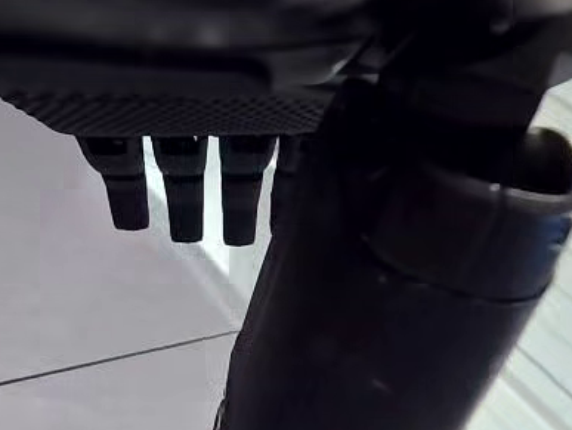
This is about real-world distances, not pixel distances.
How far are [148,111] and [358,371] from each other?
4.6cm

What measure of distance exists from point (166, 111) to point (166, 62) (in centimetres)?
1.7

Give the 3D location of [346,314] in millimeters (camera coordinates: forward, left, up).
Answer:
(46, -6, -10)

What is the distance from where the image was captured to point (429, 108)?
1.91 inches

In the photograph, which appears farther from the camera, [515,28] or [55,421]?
[55,421]

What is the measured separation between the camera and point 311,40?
0.05 meters

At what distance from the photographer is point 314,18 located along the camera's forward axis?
4.9 cm

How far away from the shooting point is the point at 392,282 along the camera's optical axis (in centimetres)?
4.5

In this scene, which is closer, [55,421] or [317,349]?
[317,349]

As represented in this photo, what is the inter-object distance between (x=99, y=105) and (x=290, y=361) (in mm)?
43

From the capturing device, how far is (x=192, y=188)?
16.3cm

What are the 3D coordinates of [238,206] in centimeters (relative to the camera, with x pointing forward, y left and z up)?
(17.0, 1.8, 0.3)

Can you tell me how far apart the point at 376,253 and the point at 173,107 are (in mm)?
37

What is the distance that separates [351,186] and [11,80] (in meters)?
0.04

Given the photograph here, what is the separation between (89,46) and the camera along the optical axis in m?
0.05

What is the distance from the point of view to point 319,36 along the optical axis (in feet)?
0.17

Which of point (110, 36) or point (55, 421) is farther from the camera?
point (55, 421)

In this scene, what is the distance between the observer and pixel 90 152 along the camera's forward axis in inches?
4.89

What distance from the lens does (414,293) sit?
0.04m

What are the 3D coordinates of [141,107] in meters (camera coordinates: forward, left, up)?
(0.065, 0.020, 0.015)
